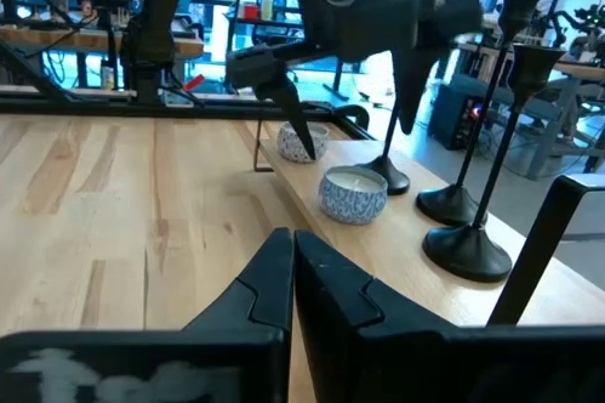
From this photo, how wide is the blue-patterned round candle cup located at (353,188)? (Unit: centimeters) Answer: Around 5.8 cm, I'd say.
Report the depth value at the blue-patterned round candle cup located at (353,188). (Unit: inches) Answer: About 14.4 in from the camera.
